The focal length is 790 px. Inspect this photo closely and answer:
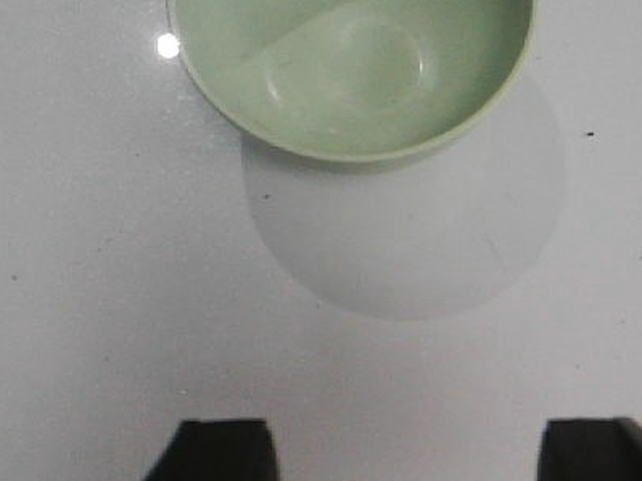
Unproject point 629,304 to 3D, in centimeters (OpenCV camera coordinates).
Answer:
(12.5, 2.6, 31.1)

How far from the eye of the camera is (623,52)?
0.347 m

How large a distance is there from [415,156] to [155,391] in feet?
0.442

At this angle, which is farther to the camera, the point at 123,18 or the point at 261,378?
the point at 123,18

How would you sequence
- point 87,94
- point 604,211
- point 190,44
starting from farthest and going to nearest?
point 87,94, point 604,211, point 190,44

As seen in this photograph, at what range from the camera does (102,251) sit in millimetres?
330

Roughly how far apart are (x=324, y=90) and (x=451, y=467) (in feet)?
0.547

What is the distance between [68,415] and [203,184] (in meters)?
0.105

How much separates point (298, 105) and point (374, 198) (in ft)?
0.176

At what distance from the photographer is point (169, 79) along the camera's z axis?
1.158 ft

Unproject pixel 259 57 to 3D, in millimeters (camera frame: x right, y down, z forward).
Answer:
(-26, -80, 353)

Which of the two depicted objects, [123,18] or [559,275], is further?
[123,18]

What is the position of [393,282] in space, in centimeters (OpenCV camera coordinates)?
(2.9, 1.7, 31.9)

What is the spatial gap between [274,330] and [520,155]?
0.128 meters

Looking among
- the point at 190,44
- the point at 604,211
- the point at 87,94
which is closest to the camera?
the point at 190,44

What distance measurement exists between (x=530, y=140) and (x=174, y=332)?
0.551 ft

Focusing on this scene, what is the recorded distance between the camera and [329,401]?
0.306 meters

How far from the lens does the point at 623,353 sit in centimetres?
30.5

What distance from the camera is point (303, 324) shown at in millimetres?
316

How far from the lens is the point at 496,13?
1.050ft

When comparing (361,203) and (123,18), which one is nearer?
(361,203)

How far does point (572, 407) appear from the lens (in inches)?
11.79

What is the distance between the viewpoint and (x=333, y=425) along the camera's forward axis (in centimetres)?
30.3
